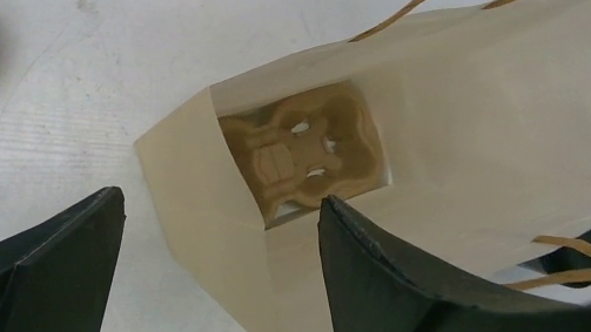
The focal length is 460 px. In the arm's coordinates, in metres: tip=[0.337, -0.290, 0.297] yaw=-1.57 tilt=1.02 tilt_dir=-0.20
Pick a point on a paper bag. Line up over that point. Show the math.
Paper bag: at (489, 102)
Going straight down, the gripper lands at: (134, 195)
Offset right in the picture ~ 0.207 m
Offset up in the picture ~ 0.065 m
Picture right, in the arm's axes = (cos(yaw), sin(yaw)) = (cos(-1.57), sin(-1.57)) = (0.001, -1.000)
Picture up, in the arm's axes = (-sin(yaw), cos(yaw)) = (1.000, 0.001)
Move = offset right * picture right + offset up * picture up = 0.207 * (0.001, -1.000) + 0.065 * (1.000, 0.001) = (0.065, -0.207) m
Target = tip + move = (0.337, -0.290) + (0.065, -0.207) = (0.402, -0.497) m
Distance to move = sqrt(0.065**2 + (-0.207)**2) = 0.217 m
Lined up already (within 0.02 m)? 0.217 >= 0.02, so no
